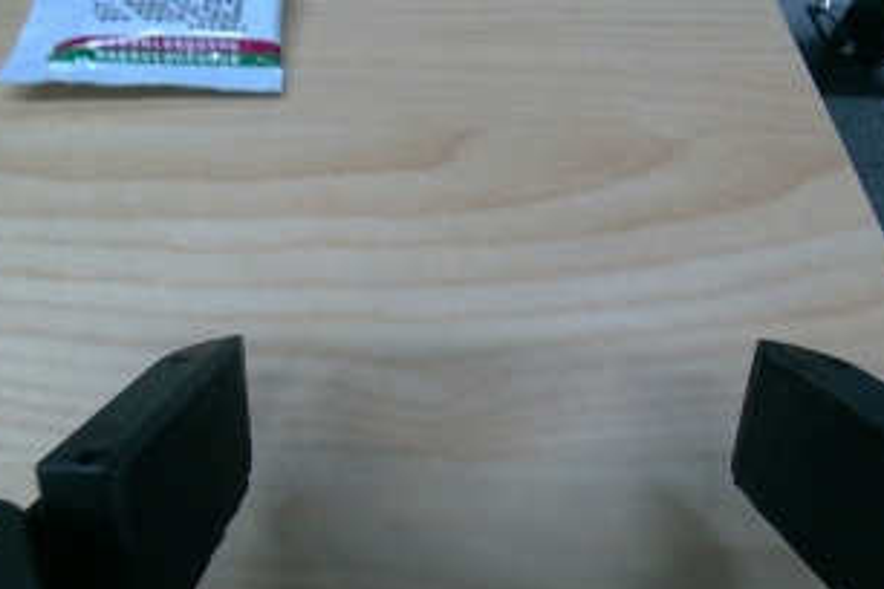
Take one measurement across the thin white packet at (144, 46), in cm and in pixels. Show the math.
Real size ≈ 6.9 cm
Endpoints: (15, 46), (278, 46)
Size in the image = 278 - 15 = 263 px
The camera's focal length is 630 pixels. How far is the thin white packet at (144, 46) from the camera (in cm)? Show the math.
Depth = focal length * real size / size in the image = 630 * 6.9 / 263 = 16.5 cm
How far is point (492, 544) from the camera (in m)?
0.107
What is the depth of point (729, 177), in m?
0.150
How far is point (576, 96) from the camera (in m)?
0.164
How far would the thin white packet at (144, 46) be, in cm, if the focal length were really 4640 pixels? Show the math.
Depth = focal length * real size / size in the image = 4640 * 6.9 / 263 = 121.7 cm
